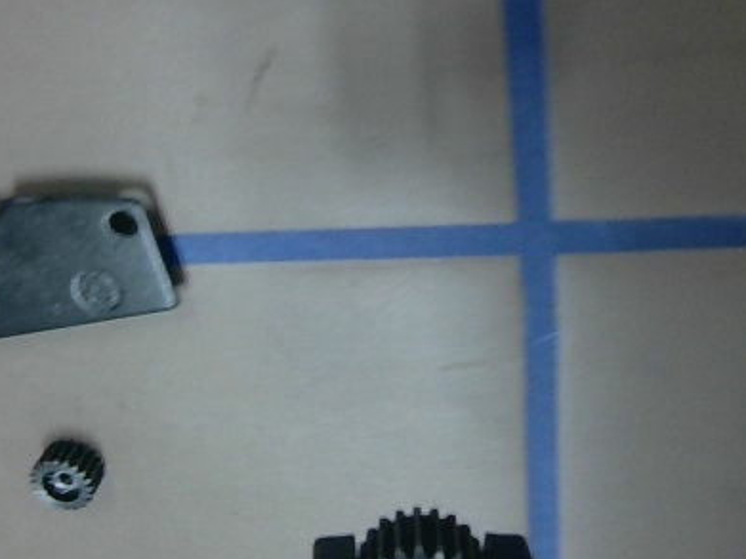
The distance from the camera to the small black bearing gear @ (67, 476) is 0.294 m.
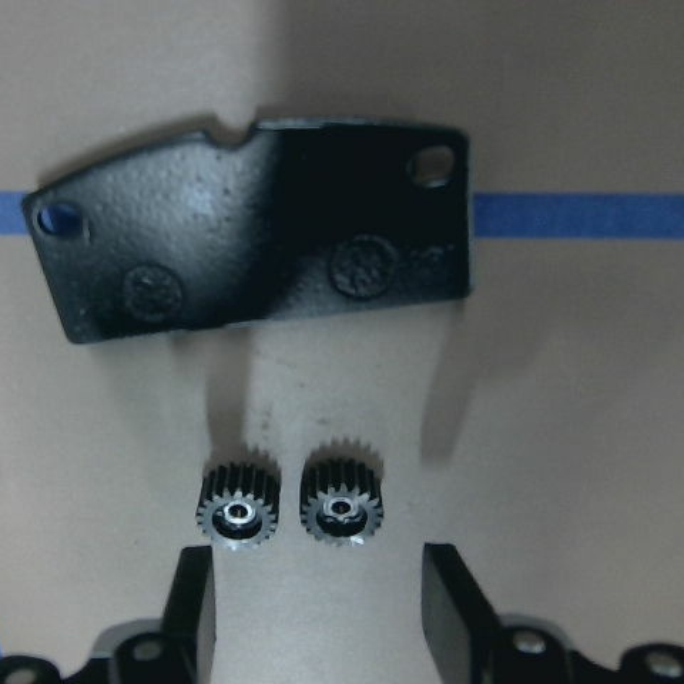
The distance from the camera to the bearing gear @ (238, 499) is 0.168 m.
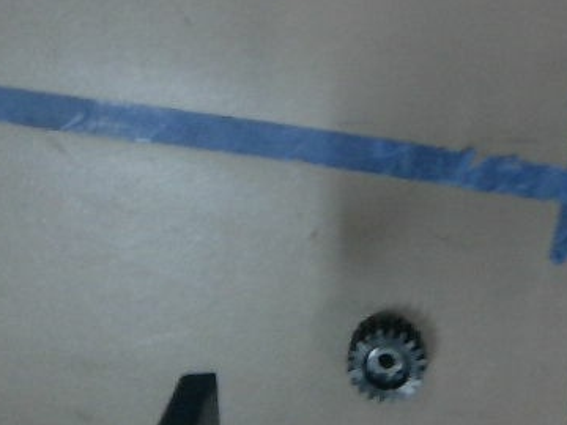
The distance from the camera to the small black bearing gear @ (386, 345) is 0.200 m.
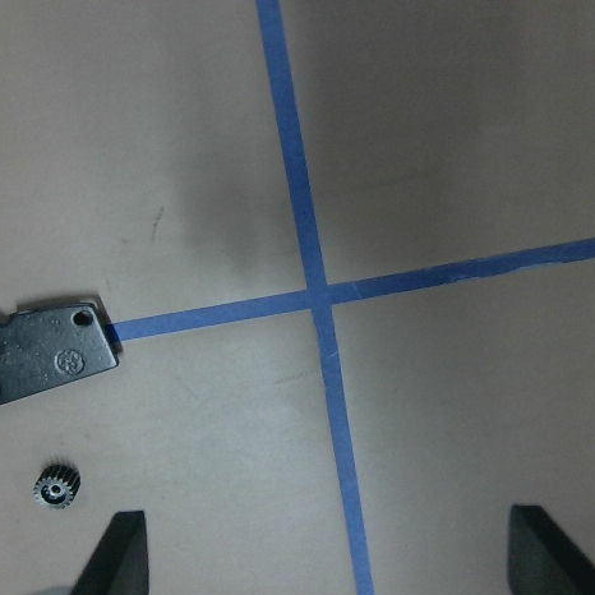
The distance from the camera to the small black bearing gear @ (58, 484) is 0.313 m.
